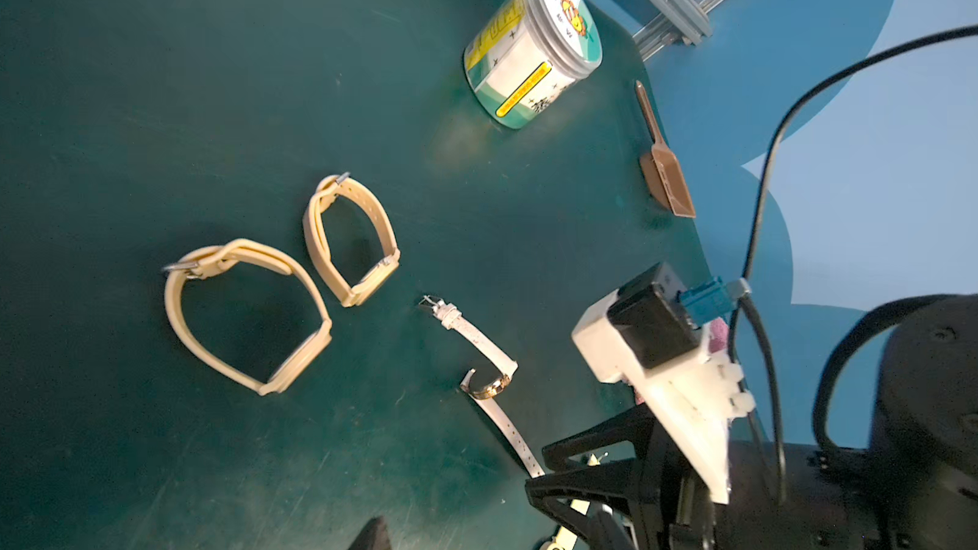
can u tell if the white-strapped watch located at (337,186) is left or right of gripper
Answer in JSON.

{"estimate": "left"}

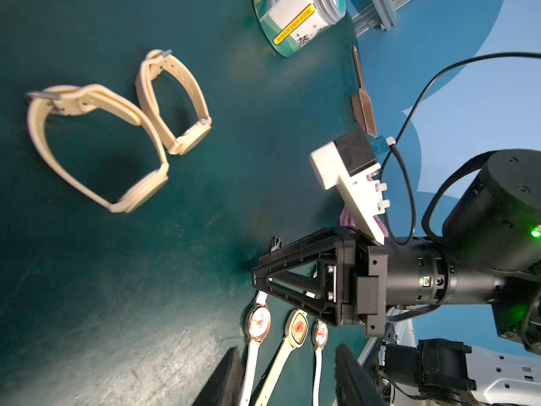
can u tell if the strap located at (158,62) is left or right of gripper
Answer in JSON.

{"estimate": "left"}

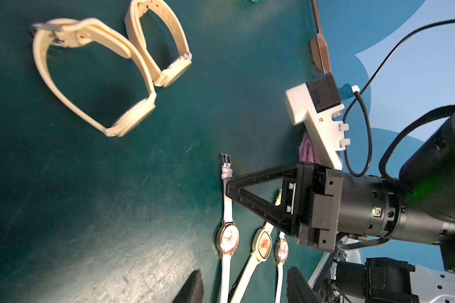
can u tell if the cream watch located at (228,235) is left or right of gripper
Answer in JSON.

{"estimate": "left"}

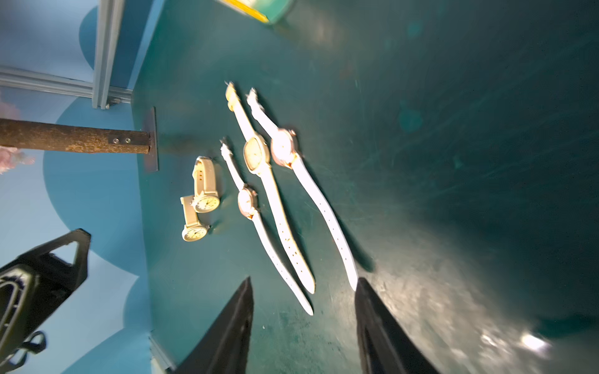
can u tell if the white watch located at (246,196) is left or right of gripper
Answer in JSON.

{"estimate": "left"}

